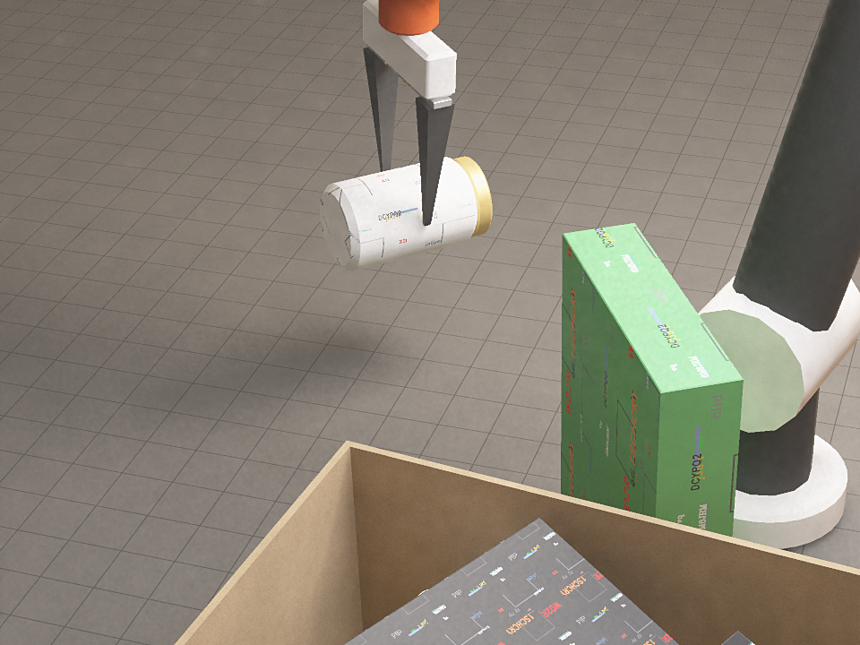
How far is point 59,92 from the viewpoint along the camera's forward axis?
7.342ft

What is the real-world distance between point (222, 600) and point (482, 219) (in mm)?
577

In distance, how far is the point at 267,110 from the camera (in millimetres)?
2174

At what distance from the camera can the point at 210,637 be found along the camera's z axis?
1.079 meters

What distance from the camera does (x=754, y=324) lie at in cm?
134.9

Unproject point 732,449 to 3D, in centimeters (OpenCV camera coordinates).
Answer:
(19.4, 8.1, 116.1)

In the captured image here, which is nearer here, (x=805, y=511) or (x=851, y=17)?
(x=851, y=17)

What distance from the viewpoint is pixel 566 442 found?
1.379 meters

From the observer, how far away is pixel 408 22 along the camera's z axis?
1.448m

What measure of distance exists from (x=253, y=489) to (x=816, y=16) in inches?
46.58

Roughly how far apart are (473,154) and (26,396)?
0.629 meters

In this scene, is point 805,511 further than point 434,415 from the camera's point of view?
No

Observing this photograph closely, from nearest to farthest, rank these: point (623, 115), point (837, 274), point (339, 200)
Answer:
point (837, 274)
point (339, 200)
point (623, 115)

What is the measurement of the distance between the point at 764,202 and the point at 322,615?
0.445 m

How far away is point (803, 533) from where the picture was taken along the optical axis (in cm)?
144.0

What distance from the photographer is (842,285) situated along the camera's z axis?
134.8 cm

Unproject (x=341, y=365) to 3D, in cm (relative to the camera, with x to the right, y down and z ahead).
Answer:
(-8.3, 4.0, 169.7)
